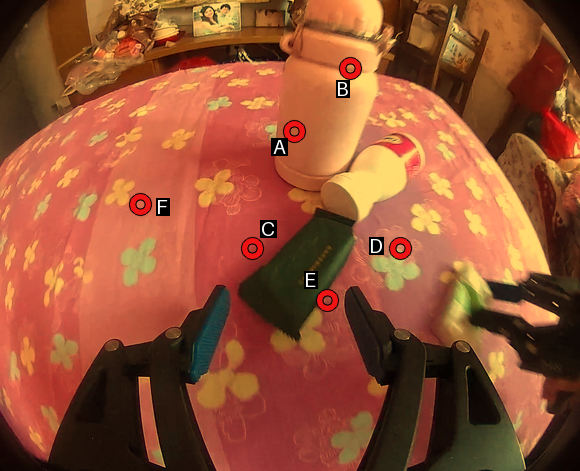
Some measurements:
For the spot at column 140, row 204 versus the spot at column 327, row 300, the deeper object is the spot at column 140, row 204.
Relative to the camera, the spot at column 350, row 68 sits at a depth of 99 millimetres.
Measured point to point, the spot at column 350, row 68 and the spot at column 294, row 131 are 62 millimetres apart.
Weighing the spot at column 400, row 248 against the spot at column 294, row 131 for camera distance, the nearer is the spot at column 294, row 131.
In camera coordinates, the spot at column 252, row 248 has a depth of 161 millimetres.
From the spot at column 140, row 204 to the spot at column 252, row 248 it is 117 millimetres.
